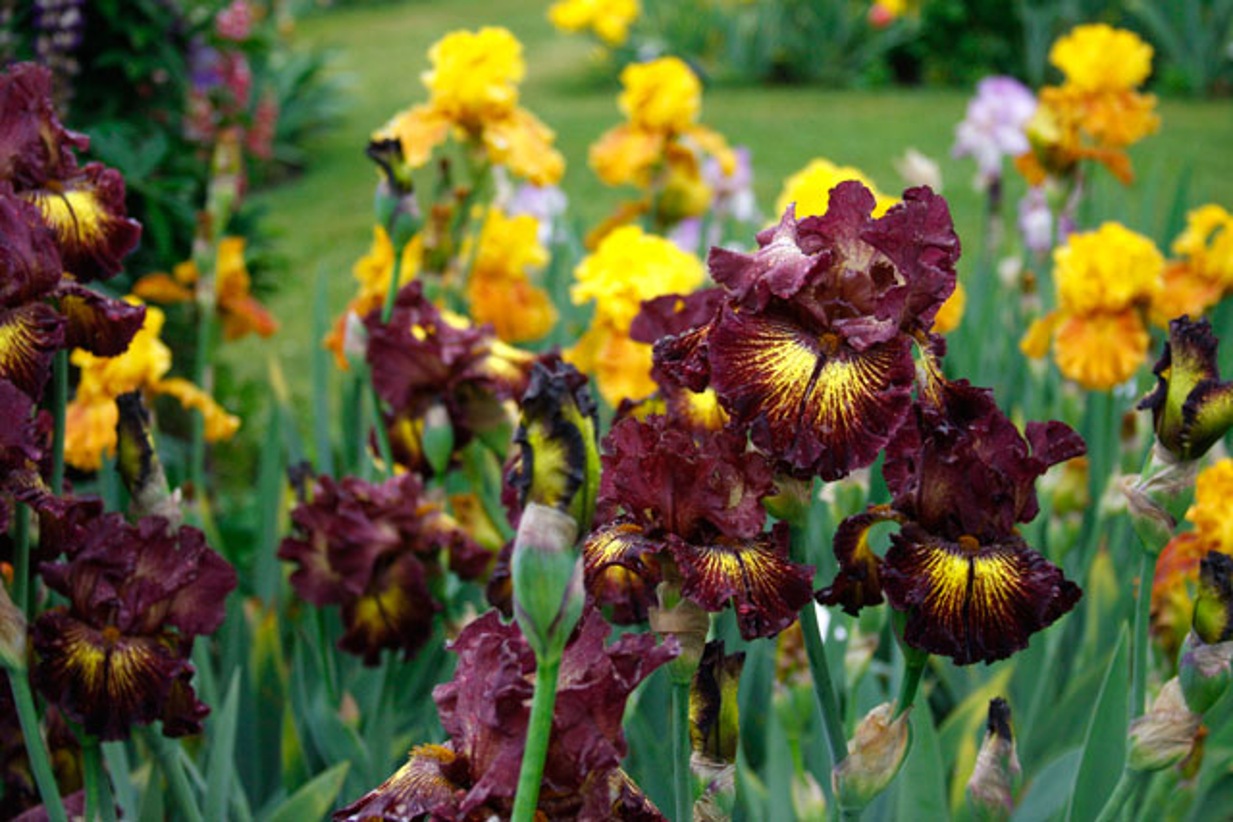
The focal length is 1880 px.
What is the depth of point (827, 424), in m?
0.740
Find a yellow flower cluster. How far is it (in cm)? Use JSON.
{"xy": [478, 106], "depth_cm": 144.8}
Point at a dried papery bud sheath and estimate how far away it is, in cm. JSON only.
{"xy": [546, 578], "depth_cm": 65.6}
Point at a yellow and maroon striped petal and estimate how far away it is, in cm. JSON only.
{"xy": [810, 389], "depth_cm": 74.5}
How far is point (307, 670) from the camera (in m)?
1.235
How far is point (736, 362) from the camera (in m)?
0.749
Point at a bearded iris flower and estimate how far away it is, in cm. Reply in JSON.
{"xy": [825, 328], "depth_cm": 75.8}
